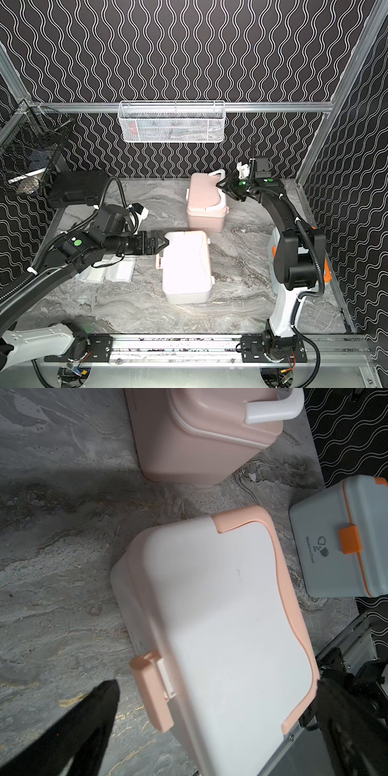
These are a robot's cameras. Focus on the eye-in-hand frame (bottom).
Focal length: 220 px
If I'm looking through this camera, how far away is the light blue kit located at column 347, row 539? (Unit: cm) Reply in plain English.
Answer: It's roughly 40.2 cm from the lens.
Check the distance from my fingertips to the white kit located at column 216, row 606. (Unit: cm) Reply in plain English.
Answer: The white kit located at column 216, row 606 is 8.7 cm away.
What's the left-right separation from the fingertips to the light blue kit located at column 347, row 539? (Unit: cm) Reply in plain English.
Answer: That's 23.7 cm to the right.
